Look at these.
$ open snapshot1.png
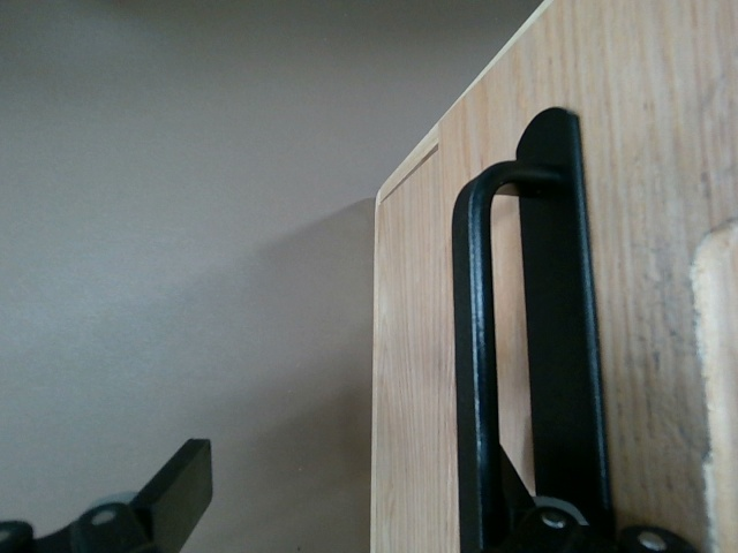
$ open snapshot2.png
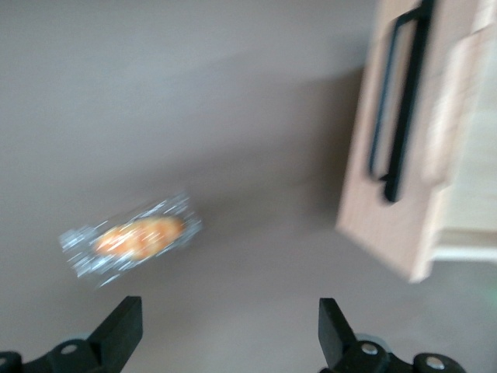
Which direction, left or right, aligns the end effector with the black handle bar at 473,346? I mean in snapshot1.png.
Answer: right
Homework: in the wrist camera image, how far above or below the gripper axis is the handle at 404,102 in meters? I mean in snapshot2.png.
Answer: up by 0.116 m
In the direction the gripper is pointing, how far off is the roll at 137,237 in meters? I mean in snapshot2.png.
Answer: around 0.331 m
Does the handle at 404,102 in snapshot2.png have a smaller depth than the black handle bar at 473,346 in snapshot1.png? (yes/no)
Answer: no
